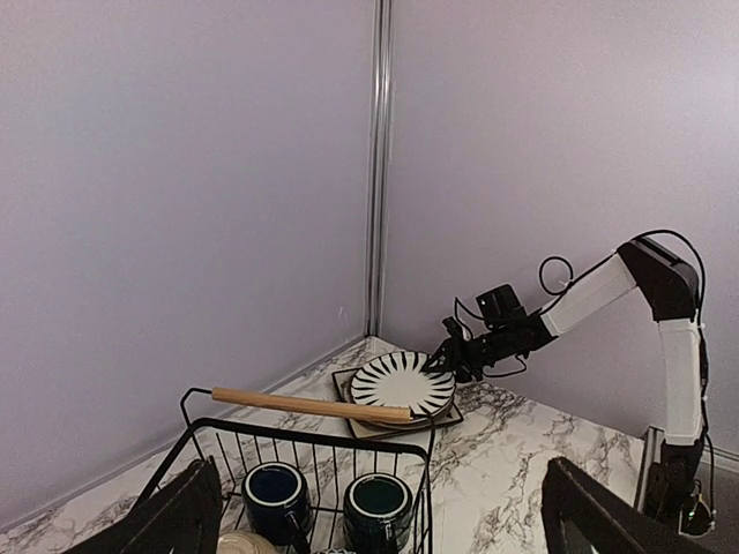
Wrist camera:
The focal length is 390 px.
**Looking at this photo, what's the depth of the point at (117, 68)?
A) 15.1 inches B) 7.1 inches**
A)

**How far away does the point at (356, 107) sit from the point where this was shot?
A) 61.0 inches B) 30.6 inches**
B)

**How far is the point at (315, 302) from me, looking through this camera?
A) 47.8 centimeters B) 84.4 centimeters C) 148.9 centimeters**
B)

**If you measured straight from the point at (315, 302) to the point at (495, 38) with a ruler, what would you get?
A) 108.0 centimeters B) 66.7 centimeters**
B)

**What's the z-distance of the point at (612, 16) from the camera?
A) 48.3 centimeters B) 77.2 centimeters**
A)

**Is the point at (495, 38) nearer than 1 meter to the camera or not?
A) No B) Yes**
B)

